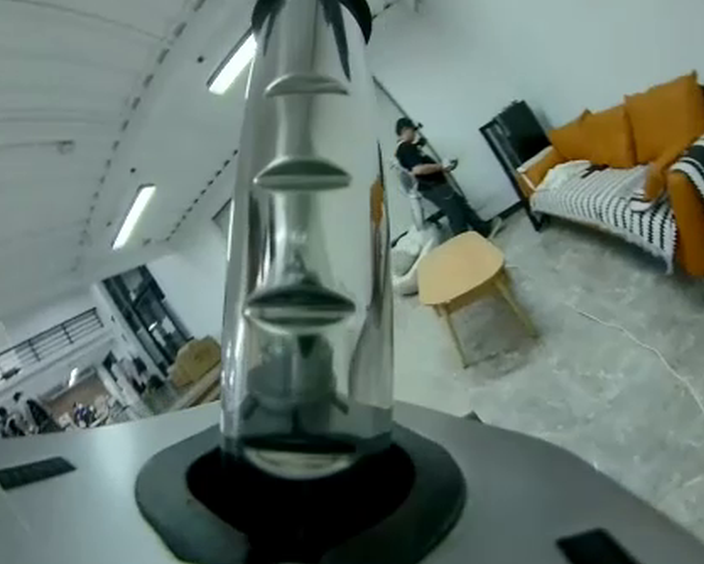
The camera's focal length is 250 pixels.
Along the camera's viewing axis, the surface at column 373, row 56 is 256 cm out.
Along the camera's viewing axis, the surface at column 443, row 132 is 278 cm out.
Along the camera's viewing axis, the surface at column 426, row 110 is 272 cm out.
